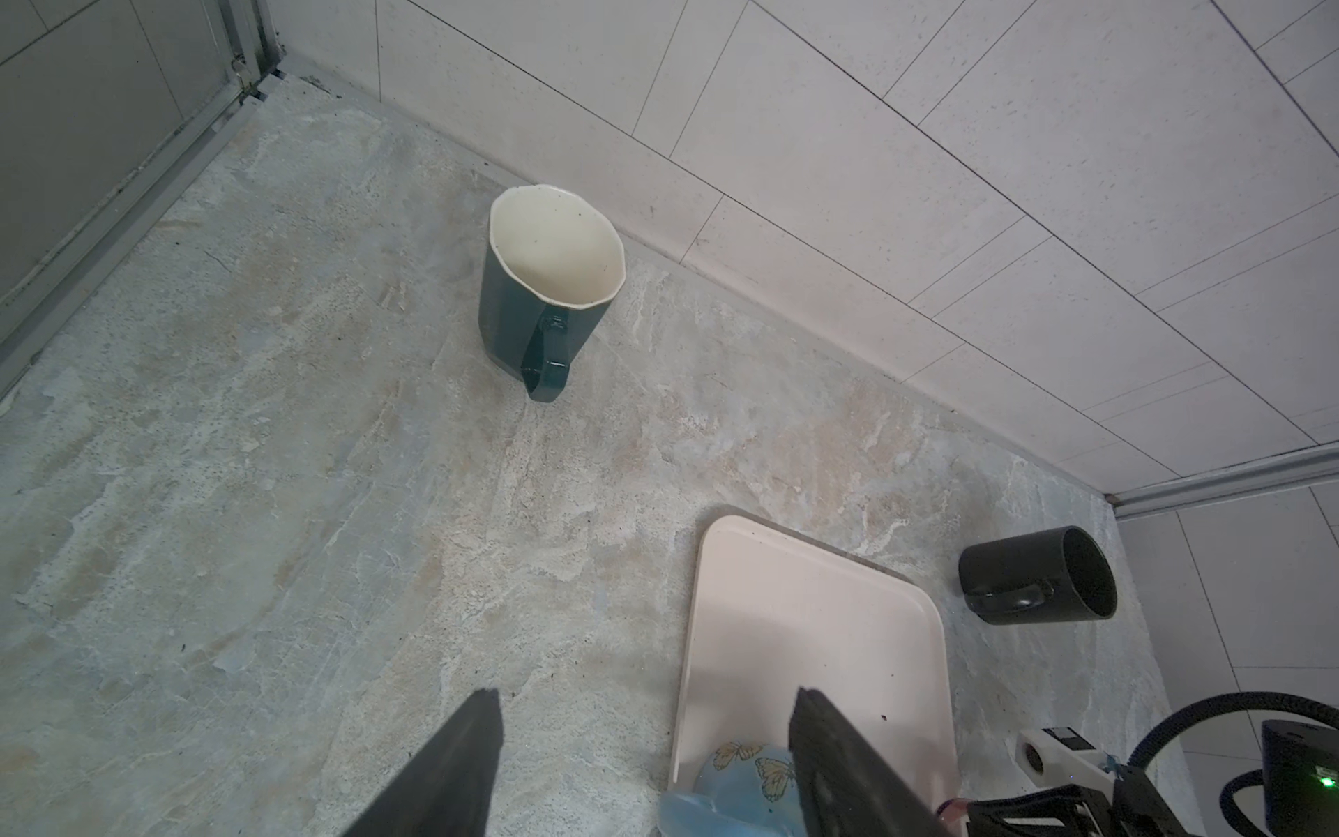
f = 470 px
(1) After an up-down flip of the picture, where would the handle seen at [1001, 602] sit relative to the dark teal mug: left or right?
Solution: right
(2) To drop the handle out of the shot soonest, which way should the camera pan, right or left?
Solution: left
